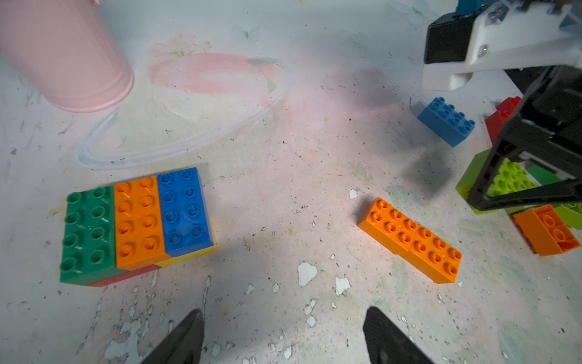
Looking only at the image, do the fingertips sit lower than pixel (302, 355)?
no
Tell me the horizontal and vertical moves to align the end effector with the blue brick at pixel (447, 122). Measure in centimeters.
22 to the right and 5 up
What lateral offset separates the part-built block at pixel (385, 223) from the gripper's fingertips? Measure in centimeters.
10 to the right
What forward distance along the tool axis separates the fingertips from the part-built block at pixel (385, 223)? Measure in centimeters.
10
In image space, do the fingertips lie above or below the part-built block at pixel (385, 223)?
below
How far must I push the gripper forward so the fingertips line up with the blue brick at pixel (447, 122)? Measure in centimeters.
22
